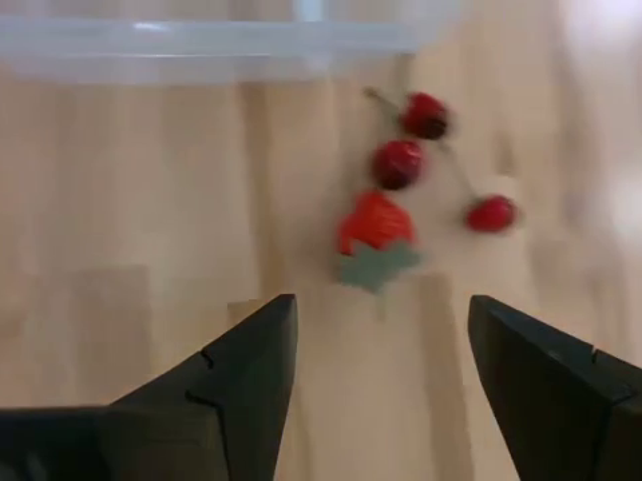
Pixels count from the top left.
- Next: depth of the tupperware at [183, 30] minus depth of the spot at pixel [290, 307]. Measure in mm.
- 93 millimetres
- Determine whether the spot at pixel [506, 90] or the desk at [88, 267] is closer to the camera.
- the desk at [88, 267]
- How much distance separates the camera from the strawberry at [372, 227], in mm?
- 182 millimetres
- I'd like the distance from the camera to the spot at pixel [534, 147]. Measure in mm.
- 236 millimetres
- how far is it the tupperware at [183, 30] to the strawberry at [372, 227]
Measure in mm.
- 117 millimetres
